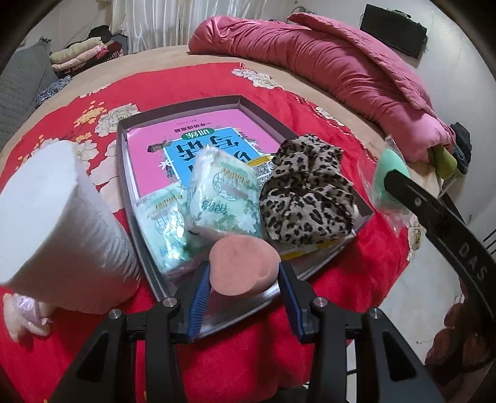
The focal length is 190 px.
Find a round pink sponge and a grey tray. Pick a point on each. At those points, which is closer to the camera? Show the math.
Round pink sponge: at (245, 267), depth ≈ 10.7 cm
Grey tray: at (142, 242), depth ≈ 13.8 cm
Compare the depths: 10.7 < 13.8
Answer: round pink sponge
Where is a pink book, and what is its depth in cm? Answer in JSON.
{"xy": [198, 136], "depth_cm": 25.7}
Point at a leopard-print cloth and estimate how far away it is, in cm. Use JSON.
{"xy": [307, 192], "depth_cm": 13.2}
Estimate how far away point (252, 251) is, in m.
0.111
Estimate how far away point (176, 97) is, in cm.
34.9
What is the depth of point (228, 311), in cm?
13.6
